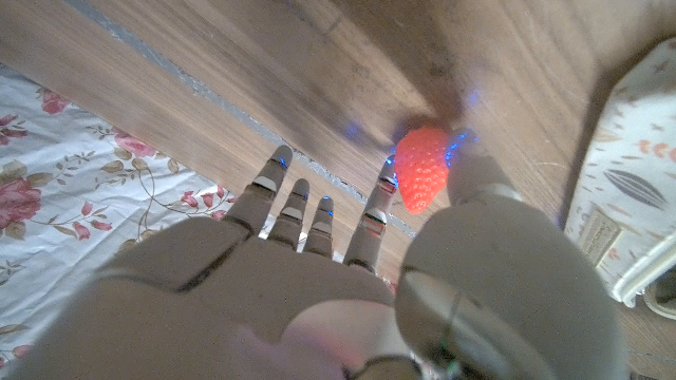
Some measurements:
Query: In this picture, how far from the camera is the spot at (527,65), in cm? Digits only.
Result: 10.3
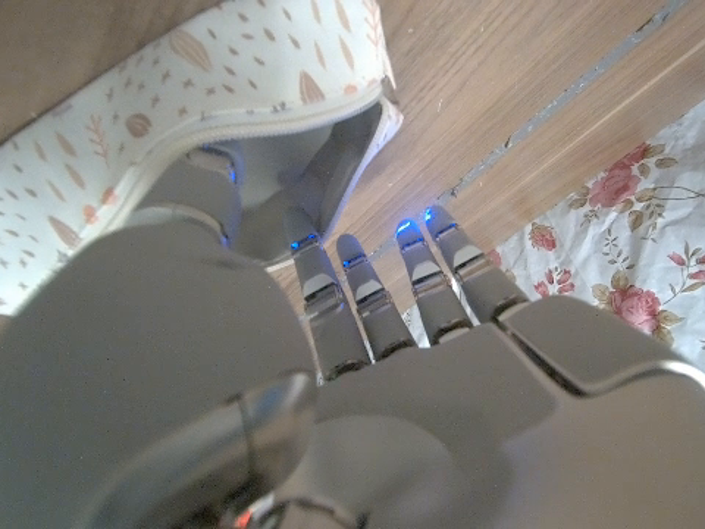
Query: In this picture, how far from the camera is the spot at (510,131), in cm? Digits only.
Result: 25.7
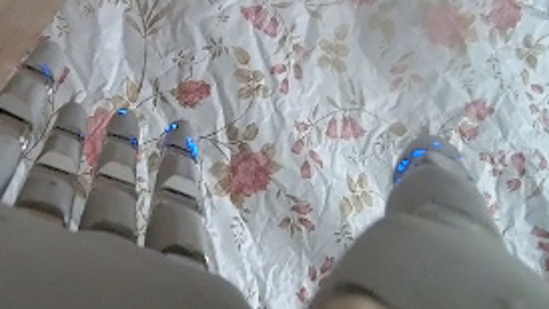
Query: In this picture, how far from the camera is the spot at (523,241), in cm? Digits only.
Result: 72.4
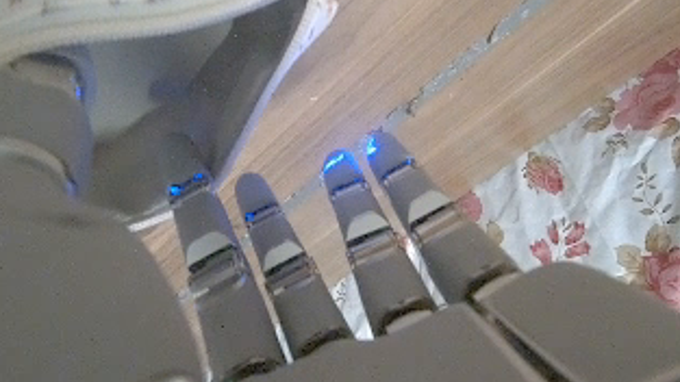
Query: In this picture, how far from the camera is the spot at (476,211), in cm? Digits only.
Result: 54.5
